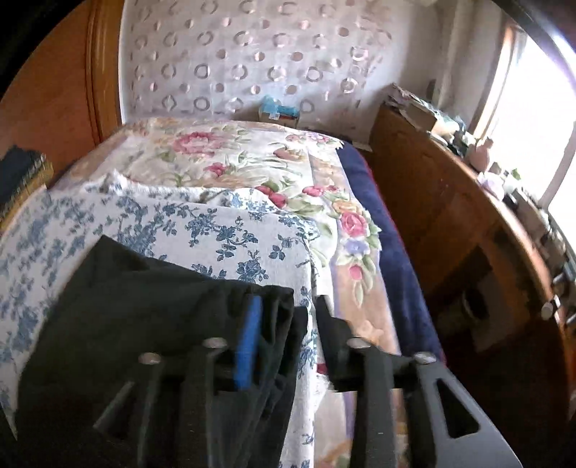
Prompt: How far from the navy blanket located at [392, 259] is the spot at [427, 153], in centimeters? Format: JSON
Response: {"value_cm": 96}

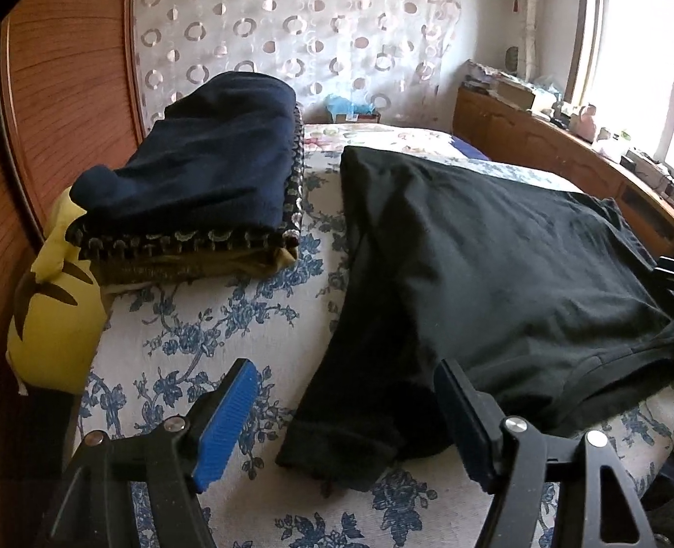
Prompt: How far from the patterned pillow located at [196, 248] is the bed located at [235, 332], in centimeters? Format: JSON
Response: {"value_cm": 6}

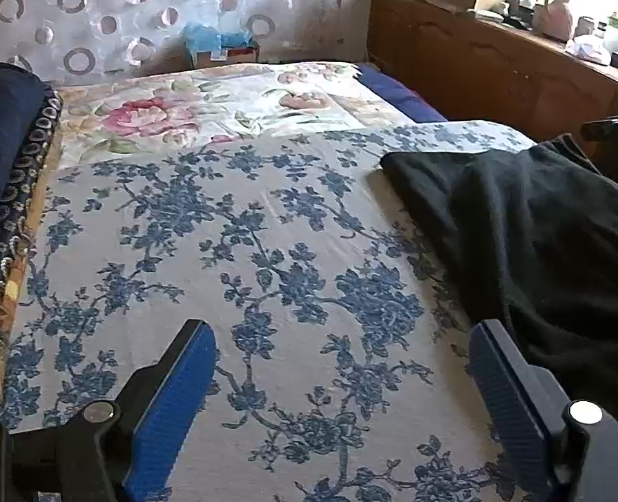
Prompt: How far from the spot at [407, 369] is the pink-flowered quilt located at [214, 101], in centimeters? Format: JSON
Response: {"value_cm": 109}

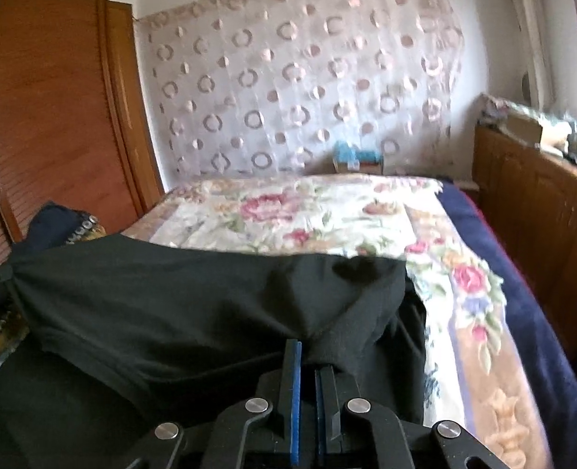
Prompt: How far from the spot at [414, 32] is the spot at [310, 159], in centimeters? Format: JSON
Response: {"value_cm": 116}

